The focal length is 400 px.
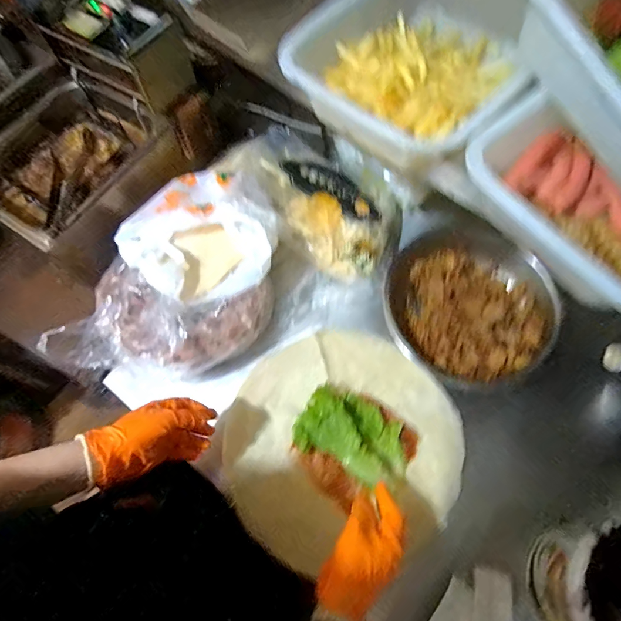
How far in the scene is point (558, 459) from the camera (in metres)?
0.71

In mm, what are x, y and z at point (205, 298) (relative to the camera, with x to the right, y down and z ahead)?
(-177, -20, 672)

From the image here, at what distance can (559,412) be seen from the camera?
0.74m

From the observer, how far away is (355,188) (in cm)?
74.6

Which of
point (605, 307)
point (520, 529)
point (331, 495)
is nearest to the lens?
point (605, 307)

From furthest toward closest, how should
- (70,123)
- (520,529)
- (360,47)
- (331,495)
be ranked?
(70,123) > (520,529) > (331,495) > (360,47)

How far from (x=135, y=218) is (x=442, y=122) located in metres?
0.51

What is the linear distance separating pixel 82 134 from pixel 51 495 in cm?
68.5

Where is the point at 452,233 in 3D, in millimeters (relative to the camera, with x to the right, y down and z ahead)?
(274, -148, 768)

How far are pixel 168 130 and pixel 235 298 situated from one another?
0.35 meters

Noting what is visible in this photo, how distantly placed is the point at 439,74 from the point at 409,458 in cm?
55.2

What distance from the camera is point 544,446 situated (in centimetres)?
73.4

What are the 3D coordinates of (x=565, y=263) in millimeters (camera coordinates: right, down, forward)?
(257, -47, 402)

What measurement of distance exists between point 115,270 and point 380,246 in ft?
1.54

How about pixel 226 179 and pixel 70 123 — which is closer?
pixel 226 179

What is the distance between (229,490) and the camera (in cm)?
63.6

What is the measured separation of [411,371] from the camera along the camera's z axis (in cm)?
70.2

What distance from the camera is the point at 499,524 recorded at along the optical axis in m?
0.72

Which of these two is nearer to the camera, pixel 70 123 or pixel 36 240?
pixel 36 240

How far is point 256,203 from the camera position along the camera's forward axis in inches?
28.95

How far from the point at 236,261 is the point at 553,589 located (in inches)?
25.74

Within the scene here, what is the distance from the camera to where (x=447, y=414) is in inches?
26.22

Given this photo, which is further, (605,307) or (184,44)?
(184,44)
